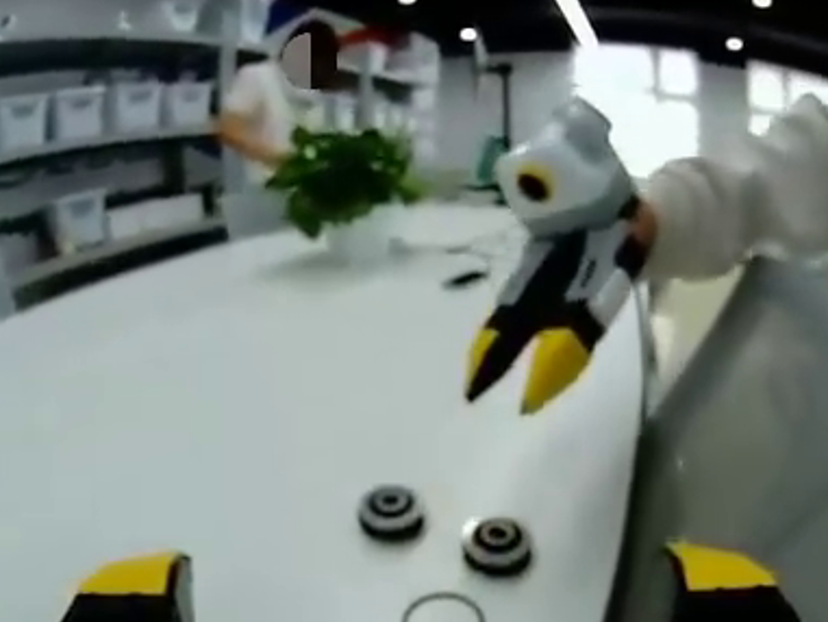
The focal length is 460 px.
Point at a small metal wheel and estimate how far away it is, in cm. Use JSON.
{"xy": [392, 514], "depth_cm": 27.9}
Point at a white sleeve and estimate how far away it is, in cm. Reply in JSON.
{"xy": [787, 188], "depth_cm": 26.9}
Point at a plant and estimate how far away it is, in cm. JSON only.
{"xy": [340, 177], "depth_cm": 87.8}
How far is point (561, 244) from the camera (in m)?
0.298
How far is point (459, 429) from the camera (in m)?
0.399
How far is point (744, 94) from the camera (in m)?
3.531
